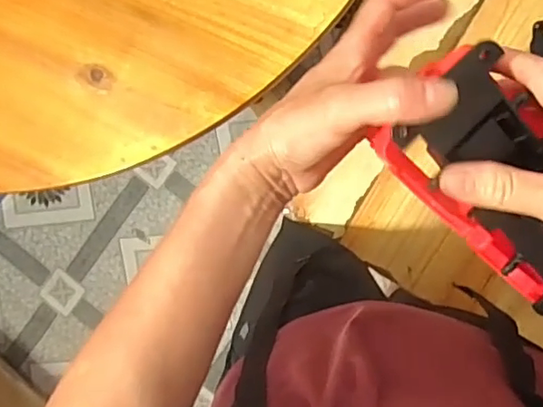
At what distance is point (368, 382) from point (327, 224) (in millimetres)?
386

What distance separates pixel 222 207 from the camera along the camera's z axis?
317 mm

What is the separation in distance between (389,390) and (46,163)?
42.2 centimetres

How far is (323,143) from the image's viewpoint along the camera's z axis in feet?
0.960

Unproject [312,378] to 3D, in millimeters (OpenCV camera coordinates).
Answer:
(26, 103, 355)

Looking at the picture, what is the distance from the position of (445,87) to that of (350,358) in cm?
18.1

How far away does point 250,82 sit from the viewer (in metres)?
0.552

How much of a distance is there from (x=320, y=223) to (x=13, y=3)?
424 mm

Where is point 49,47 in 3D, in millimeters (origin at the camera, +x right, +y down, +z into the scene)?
(-229, -165, 602)

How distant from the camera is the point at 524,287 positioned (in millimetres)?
336

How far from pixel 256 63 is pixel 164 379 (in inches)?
12.82

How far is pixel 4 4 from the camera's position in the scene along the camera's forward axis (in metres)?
0.609

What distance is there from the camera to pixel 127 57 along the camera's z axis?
581 mm

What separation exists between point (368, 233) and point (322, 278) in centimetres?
17.1

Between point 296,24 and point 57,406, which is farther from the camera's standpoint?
point 296,24

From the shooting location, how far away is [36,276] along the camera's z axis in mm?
1443

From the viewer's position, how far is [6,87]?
0.609 meters

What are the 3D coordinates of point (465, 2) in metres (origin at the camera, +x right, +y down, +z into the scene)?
(0.242, -0.251, 0.671)

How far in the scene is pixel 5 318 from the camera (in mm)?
1448
